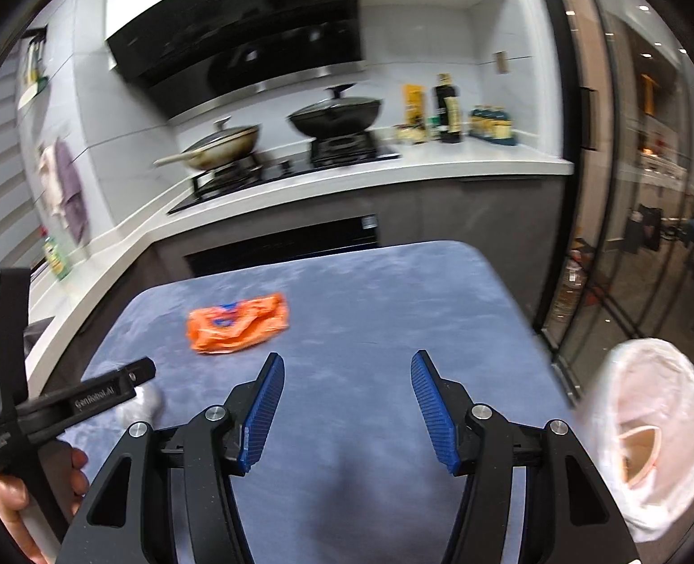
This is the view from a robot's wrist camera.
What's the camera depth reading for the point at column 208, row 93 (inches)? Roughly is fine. From the look of it, the point at column 208, row 93 is 34 inches from the camera.
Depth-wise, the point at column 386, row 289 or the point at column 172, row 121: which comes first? Looking at the point at column 386, row 289 and the point at column 172, row 121, what sits nearer the lens is the point at column 386, row 289.
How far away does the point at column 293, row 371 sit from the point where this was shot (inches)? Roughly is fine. The point at column 293, row 371 lies at roughly 11 inches from the camera.
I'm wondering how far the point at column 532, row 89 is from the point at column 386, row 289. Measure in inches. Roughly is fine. The straight-line distance between the point at column 386, row 289 and the point at column 532, row 89 is 35 inches.
